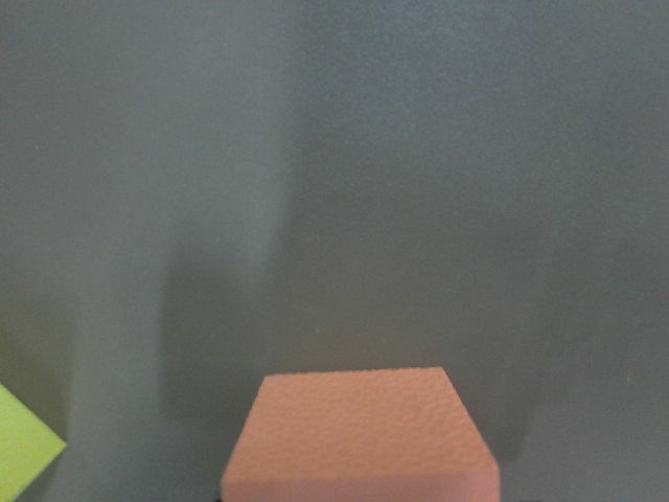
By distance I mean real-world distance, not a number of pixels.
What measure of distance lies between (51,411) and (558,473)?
0.587 ft

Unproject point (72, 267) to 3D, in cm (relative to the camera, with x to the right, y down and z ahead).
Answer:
(-8.8, 0.6, 16.2)

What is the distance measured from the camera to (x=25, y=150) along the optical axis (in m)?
0.158

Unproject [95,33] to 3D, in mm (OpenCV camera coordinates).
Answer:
(-76, -69, 153)

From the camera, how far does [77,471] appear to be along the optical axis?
0.171 metres

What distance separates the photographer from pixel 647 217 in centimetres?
15.8

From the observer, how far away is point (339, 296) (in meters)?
0.162

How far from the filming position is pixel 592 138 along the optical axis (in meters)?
0.156

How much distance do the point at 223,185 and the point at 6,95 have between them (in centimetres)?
7.6

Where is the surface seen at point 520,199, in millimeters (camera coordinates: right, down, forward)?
(61, -16, 158)

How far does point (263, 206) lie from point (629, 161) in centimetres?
12.0

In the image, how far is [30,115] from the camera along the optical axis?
0.157 m

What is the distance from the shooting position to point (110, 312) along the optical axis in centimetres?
16.4

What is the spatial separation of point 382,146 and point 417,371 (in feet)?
0.247

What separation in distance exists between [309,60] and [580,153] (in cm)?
9.2

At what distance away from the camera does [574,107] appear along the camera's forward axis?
15.5 cm

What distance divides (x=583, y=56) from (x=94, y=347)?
18.8cm

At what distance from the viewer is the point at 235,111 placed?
0.156 m
